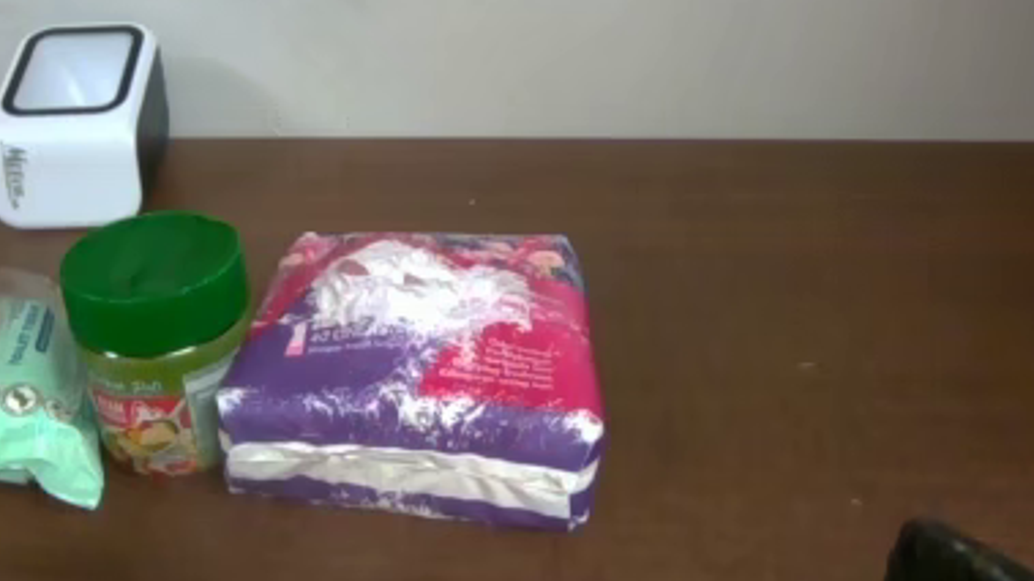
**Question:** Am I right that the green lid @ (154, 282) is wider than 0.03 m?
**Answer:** yep

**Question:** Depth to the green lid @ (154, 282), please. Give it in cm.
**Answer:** 30.9

